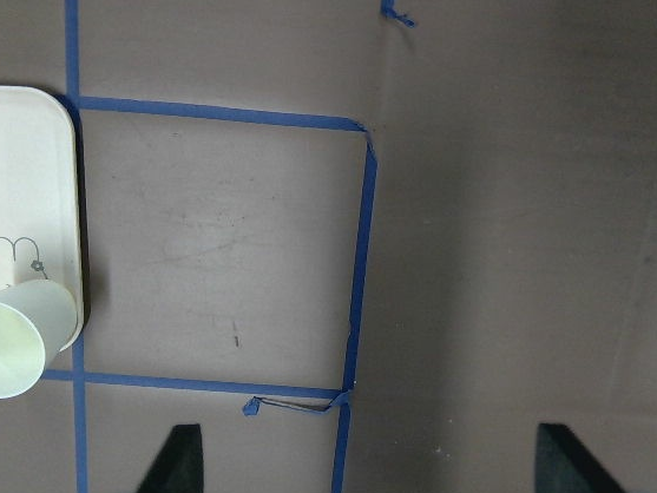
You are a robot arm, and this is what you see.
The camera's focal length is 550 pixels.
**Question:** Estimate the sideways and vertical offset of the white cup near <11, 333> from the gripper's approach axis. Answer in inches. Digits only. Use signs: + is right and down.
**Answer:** [-11.1, 2.1]

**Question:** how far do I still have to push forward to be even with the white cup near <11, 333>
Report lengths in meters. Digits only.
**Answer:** 0.287

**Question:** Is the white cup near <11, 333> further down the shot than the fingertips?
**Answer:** no

